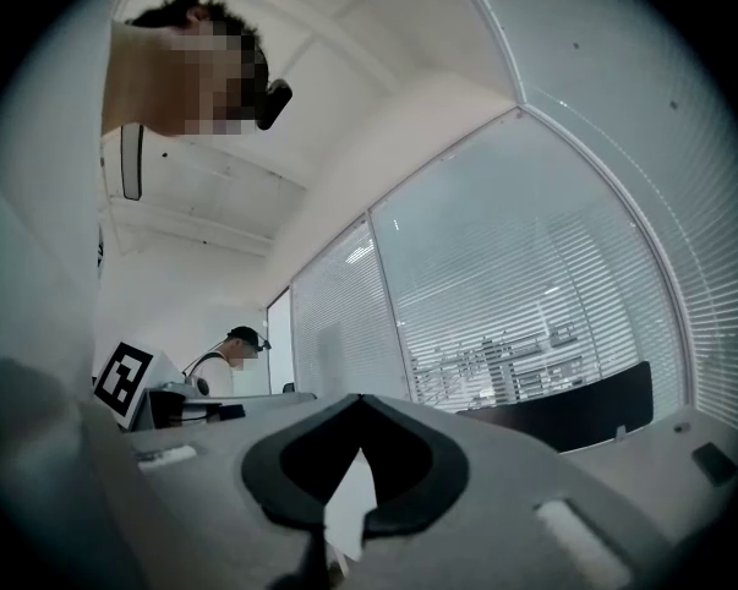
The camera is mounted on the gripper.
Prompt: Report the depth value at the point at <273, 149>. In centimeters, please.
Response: 171

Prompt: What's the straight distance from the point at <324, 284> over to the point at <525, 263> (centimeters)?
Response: 135

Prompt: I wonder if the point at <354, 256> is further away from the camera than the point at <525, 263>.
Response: Yes

